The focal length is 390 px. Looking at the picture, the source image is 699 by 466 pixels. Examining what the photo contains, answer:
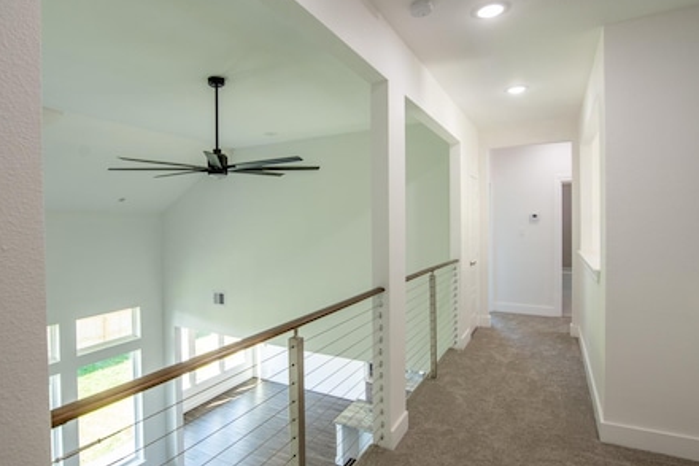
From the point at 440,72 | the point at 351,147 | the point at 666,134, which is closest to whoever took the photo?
the point at 666,134

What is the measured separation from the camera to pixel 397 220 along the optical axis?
7.82 feet

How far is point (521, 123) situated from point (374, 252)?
343 centimetres

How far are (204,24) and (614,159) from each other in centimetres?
251

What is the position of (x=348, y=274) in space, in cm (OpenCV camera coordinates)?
(-6, 56, 528)

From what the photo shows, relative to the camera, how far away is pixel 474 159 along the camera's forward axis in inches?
193

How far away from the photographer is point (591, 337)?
3412 millimetres

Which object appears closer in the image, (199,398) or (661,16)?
(661,16)

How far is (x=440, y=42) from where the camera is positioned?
2.58m

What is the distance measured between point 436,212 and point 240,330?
11.7ft

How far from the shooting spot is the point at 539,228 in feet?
20.1

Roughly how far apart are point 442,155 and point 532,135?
107 centimetres

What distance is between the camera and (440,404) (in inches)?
116

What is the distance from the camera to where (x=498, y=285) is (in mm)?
6330

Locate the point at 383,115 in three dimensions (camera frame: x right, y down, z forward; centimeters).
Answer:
(18, -69, 231)

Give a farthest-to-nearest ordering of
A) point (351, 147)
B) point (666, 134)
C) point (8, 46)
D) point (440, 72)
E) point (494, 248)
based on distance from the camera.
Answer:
point (494, 248), point (351, 147), point (440, 72), point (666, 134), point (8, 46)

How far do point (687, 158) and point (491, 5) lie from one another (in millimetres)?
1351

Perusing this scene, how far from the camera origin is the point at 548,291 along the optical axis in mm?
6002

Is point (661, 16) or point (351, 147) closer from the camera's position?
point (661, 16)

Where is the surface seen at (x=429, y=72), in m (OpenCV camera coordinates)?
(0.58, -1.23, 3.07)

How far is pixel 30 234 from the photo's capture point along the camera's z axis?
623 mm

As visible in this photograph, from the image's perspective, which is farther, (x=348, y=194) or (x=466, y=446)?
(x=348, y=194)

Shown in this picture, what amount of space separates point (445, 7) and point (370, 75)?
519 mm
